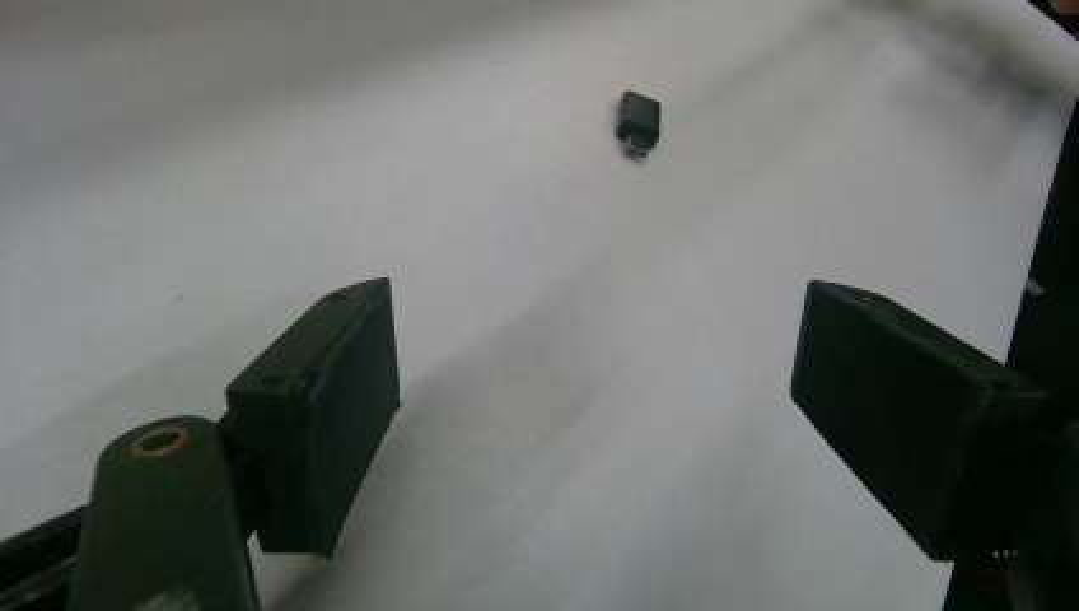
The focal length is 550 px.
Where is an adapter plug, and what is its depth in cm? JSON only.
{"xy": [640, 123], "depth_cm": 18.9}
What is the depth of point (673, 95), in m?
0.216
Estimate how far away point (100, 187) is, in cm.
12.5
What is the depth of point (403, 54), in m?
0.178
